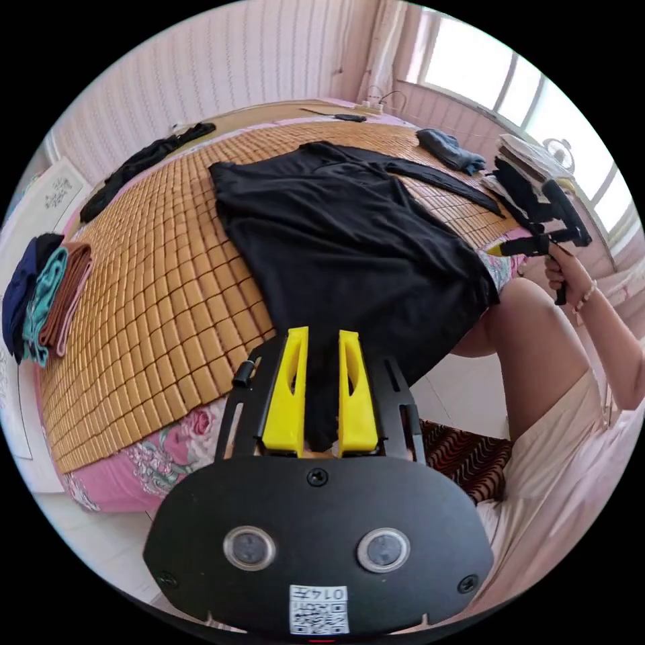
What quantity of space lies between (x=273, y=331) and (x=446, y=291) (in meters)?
0.24

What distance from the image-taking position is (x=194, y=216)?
26.6 centimetres

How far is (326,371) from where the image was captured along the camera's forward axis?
0.19 metres

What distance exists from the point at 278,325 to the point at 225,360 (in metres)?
0.07

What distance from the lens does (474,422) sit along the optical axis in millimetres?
676

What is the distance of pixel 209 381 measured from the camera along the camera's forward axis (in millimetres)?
181

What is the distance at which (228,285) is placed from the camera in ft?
0.73

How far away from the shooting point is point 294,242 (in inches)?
9.42

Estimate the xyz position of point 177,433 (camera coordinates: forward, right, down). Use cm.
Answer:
(16.1, -17.5, 12.5)

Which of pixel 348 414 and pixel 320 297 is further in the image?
pixel 320 297

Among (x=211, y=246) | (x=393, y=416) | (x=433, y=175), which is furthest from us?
(x=433, y=175)

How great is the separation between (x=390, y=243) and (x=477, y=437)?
0.43m

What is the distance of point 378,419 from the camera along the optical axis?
2.67 inches

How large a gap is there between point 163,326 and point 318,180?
0.33 metres

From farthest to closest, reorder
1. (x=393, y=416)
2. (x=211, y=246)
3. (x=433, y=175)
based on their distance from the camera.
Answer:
(x=433, y=175) > (x=211, y=246) > (x=393, y=416)

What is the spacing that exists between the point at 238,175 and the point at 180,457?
1.585 ft

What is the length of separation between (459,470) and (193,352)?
0.50m

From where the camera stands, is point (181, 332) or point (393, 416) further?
point (181, 332)

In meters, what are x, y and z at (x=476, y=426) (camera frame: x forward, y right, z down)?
(0.669, 0.752, 0.483)

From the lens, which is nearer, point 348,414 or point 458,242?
point 348,414

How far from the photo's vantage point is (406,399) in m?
0.07

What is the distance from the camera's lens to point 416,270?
23.7cm

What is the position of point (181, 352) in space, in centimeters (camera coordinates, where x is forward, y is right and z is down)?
(18.7, -17.2, 2.9)
